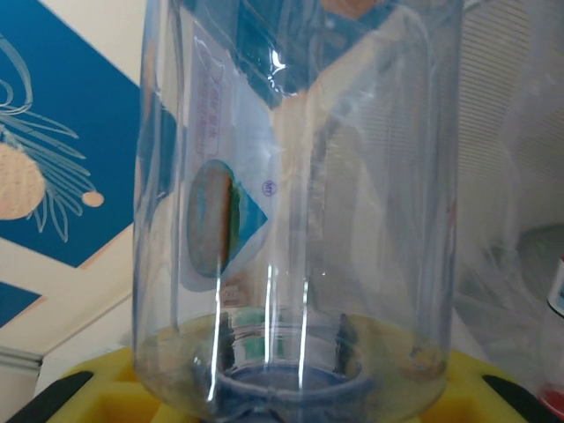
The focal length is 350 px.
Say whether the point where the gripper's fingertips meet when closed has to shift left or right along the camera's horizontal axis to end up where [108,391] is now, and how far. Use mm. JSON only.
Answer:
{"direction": "left", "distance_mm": 30}

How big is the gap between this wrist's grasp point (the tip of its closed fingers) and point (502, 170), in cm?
26.5

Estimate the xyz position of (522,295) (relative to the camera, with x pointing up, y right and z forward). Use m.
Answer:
(-0.080, 0.229, 0.325)

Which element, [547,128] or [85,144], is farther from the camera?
[85,144]

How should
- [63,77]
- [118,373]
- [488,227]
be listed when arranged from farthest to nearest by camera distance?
1. [63,77]
2. [488,227]
3. [118,373]

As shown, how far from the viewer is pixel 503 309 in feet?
1.088

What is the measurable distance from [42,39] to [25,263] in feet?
1.535

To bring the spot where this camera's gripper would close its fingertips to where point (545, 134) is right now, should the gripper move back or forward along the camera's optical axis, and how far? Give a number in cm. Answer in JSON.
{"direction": "forward", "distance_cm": 16.3}

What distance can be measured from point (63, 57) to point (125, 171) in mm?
196

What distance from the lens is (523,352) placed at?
32.3 centimetres

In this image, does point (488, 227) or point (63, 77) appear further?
point (63, 77)

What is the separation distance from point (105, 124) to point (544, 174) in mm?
562

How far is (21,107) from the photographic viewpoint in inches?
19.37

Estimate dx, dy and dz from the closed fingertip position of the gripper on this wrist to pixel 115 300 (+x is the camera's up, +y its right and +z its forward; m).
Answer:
(-0.181, -0.402, 0.741)

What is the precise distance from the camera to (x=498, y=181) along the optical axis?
0.929ft

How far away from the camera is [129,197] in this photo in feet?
2.096

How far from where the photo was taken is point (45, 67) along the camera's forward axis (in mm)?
464

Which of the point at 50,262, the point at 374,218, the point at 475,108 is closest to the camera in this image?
the point at 374,218

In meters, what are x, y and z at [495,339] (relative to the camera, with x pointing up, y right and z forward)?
(-0.124, 0.209, 0.333)

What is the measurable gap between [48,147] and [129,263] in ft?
1.005

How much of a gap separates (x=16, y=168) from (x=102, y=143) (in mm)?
146

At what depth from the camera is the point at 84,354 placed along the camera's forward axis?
0.789 meters

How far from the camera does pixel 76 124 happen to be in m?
0.526

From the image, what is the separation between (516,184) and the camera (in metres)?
0.288

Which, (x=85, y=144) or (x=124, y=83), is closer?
(x=124, y=83)

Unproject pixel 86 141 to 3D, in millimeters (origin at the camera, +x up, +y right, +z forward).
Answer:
(112, -308, 547)

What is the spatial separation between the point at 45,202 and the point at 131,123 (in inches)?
9.01
